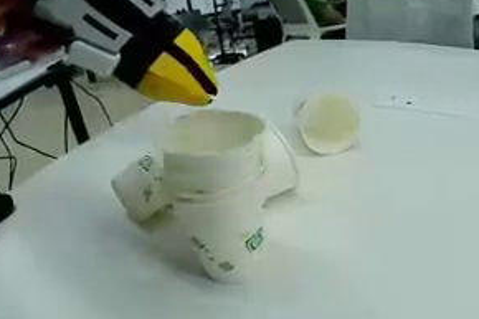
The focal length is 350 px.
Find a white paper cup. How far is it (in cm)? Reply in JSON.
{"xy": [329, 118], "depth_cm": 40.3}
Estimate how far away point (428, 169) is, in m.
0.355
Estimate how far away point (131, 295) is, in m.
0.265
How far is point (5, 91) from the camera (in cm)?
52.5
